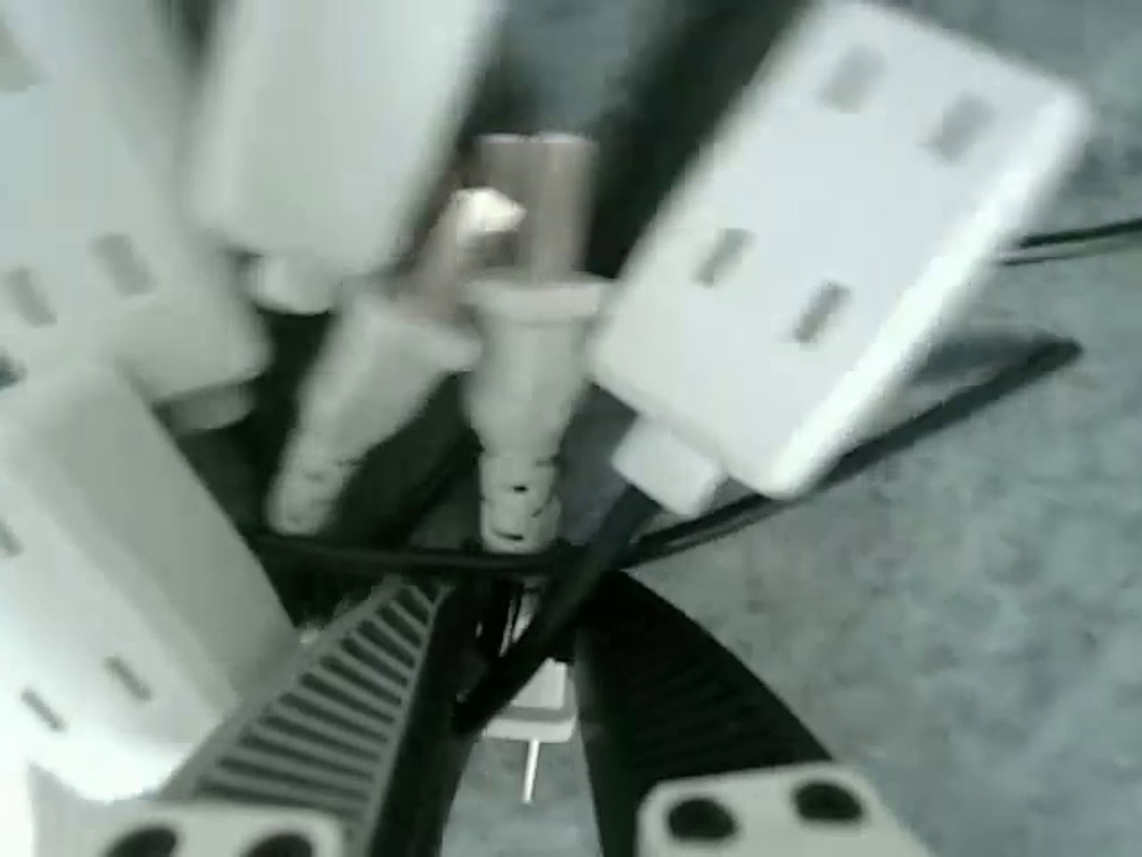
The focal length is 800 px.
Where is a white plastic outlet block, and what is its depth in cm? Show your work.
Position in the image: (834, 227)
Opposite edges: (674, 437), (972, 43)
Span in pixels = sqrt((972 - 674)^2 + (437 - 43)^2) = 494 px
True span: about 5.2 cm
Distance = focal length * true span / span in pixels = 800 * 5.2 / 494 = 8.4 cm
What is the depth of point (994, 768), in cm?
14.7
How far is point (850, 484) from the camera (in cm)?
11.9
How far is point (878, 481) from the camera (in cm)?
11.9
